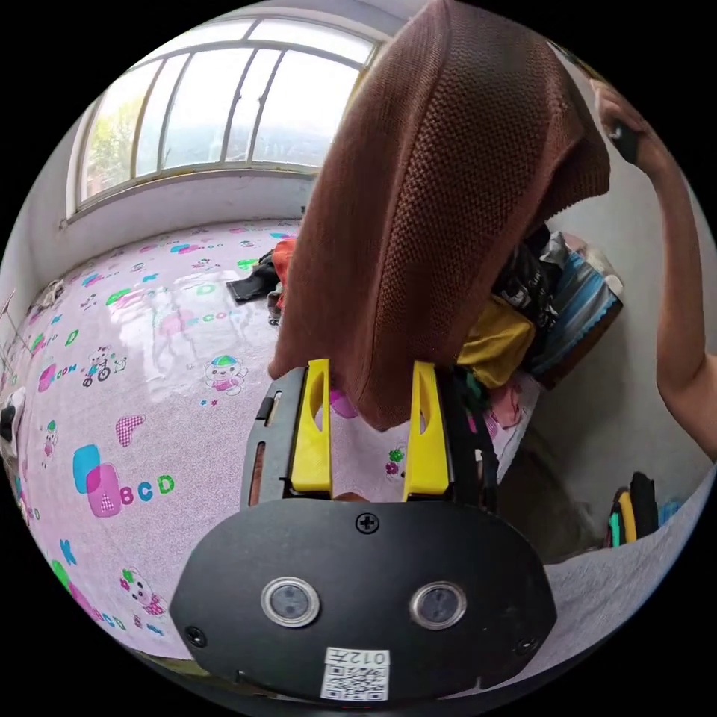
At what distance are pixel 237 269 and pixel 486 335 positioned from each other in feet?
3.440

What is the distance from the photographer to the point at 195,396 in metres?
0.399

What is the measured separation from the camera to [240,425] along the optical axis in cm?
39.5

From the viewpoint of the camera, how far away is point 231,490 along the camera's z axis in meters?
0.304

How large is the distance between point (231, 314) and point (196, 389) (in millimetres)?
306

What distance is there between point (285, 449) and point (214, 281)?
0.938 m

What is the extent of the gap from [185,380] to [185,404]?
0.237ft

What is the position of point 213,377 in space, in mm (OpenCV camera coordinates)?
(-364, 35, 449)

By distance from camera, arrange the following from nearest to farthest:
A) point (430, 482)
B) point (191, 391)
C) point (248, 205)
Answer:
point (430, 482) < point (191, 391) < point (248, 205)

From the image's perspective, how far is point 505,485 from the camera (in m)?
1.222

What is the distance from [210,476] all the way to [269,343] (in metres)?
0.384

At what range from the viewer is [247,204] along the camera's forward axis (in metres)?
1.245

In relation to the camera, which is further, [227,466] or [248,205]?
[248,205]

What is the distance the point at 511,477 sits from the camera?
4.175 ft

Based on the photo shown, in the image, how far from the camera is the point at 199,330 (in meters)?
0.531

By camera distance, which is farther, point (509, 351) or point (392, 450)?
point (509, 351)

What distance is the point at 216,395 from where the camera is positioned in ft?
1.384

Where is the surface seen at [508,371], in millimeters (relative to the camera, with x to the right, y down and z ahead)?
(538, 28, 644)

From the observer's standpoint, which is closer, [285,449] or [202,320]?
[285,449]

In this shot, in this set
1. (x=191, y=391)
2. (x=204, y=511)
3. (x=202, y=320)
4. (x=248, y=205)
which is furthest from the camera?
(x=248, y=205)

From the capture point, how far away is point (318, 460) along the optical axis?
6.9cm

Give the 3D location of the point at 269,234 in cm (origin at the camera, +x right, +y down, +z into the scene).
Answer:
(-62.1, -88.7, 119.8)

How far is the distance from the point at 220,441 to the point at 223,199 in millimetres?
1772
